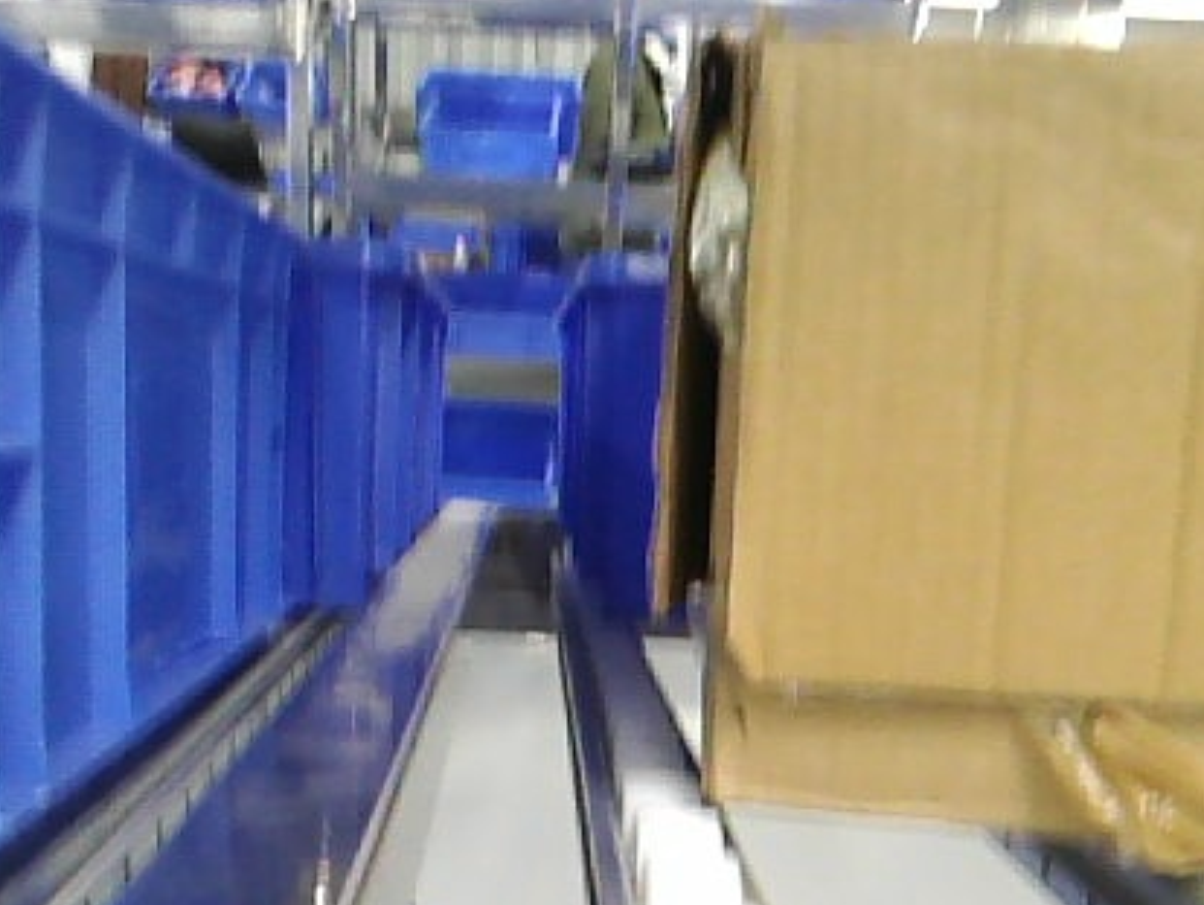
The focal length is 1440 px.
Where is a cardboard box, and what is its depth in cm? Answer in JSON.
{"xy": [1068, 405], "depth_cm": 36.0}
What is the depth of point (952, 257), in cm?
35.7
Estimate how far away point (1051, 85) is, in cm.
35.1
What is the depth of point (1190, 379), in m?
0.357
